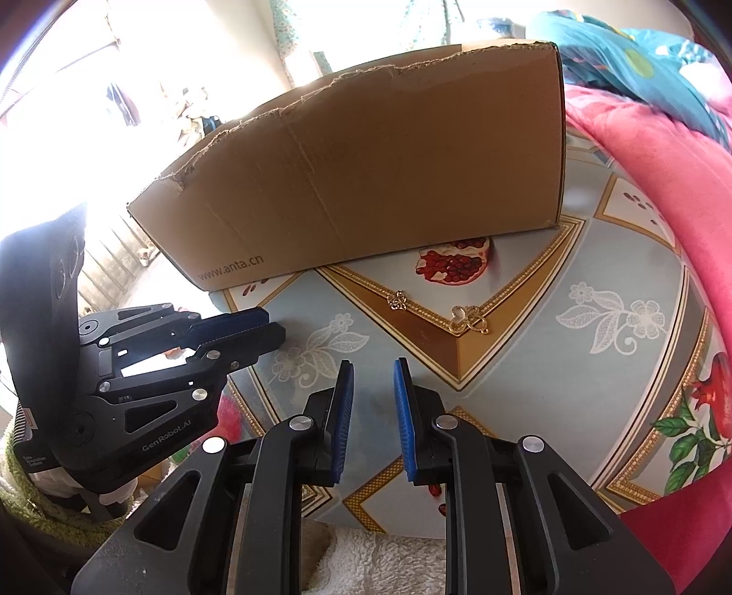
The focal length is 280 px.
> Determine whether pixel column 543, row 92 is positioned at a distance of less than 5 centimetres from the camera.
no
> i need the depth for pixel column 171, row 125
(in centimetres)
around 135.2 centimetres
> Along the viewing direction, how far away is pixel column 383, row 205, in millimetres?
around 154 millimetres
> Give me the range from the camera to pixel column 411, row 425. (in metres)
around 0.077 metres
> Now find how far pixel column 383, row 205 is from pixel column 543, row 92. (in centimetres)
around 10.7 centimetres
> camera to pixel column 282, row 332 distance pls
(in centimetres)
around 16.7 centimetres
